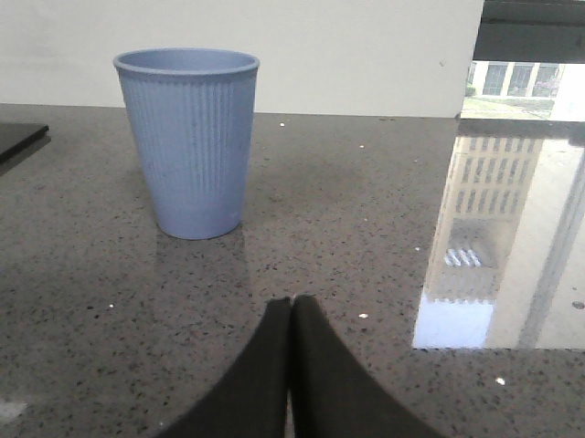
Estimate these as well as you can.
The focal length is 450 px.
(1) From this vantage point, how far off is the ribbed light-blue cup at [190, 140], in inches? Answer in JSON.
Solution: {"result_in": 9.8}
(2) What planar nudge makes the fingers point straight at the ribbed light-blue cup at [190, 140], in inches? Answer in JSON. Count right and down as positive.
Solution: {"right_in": -2.2, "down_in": -0.8}
